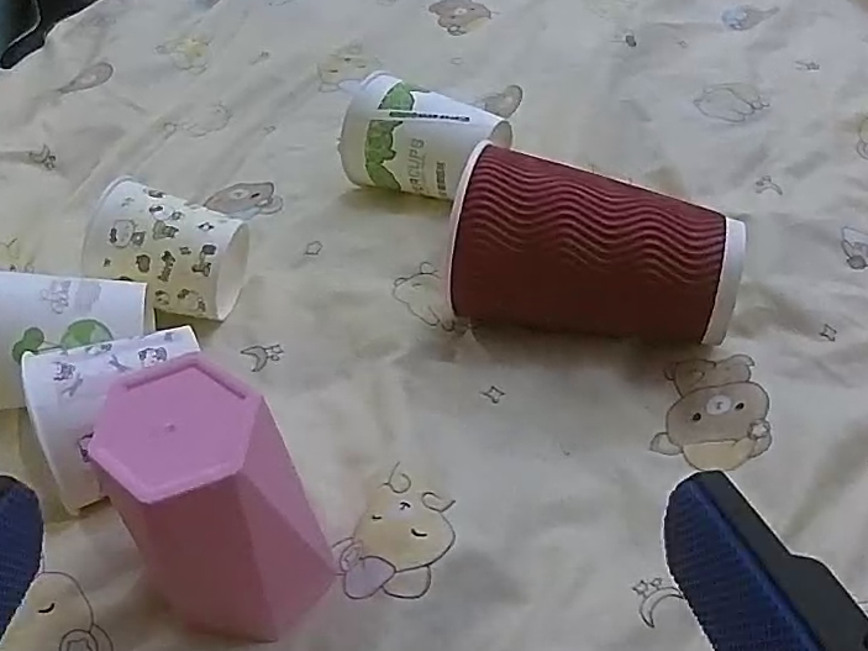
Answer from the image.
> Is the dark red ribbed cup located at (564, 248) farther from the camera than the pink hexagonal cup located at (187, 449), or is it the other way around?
Comparing how far the dark red ribbed cup located at (564, 248) and the pink hexagonal cup located at (187, 449) are from the camera, the farther is the dark red ribbed cup.
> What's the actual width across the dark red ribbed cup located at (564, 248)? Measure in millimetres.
The dark red ribbed cup located at (564, 248) has a width of 71 mm.
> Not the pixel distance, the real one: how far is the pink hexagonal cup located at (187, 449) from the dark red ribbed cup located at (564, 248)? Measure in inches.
distance from the pink hexagonal cup located at (187, 449) to the dark red ribbed cup located at (564, 248) is roughly 7.4 in
